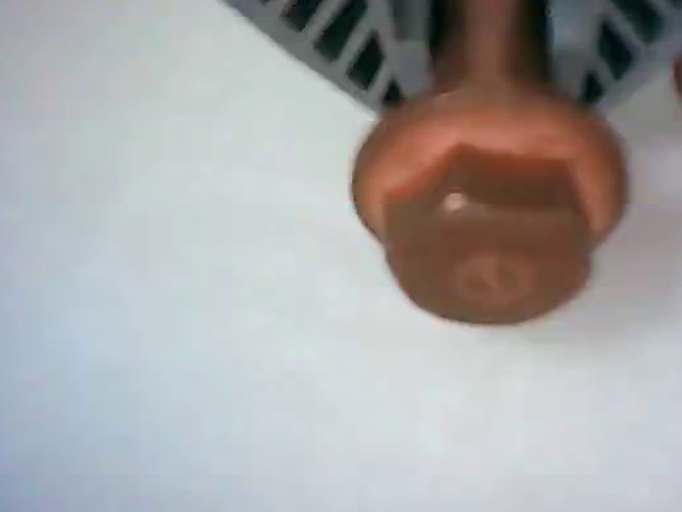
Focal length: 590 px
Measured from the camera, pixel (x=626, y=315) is 6.4 in away.
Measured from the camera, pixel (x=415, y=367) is 6.7 in away.
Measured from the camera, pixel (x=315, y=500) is 7.6 in away.
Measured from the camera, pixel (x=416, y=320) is 6.4 in away.
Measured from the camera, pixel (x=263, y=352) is 6.7 in away.
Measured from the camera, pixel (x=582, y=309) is 6.4 in away.
